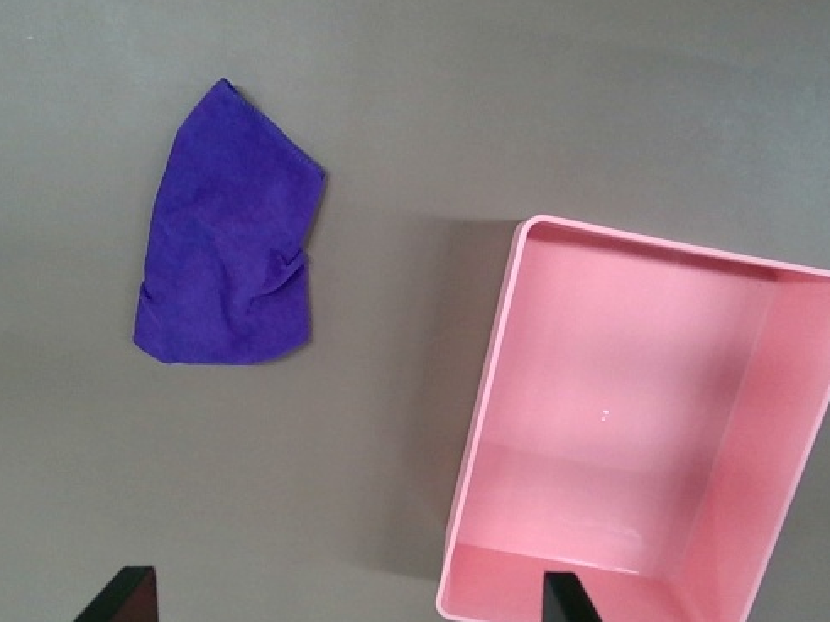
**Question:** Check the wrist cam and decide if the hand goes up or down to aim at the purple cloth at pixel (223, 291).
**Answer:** up

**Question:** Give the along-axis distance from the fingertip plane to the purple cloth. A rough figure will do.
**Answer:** 40 cm

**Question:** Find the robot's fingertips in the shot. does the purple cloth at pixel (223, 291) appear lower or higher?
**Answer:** higher

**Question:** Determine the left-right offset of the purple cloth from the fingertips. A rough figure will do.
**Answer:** 13 cm to the left

